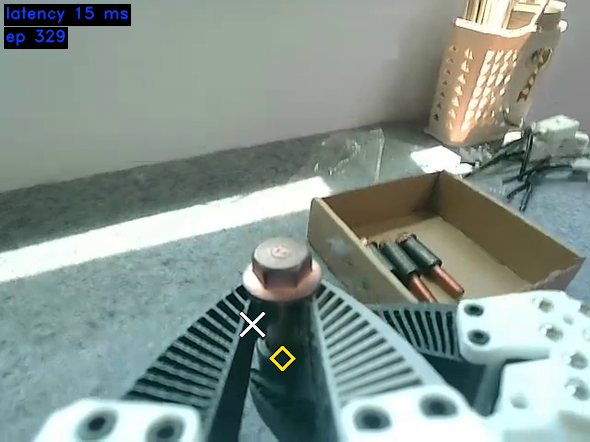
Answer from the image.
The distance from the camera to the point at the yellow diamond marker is 12.8 cm.
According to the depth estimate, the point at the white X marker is 11.5 cm from the camera.
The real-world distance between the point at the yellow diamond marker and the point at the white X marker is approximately 2.0 cm.
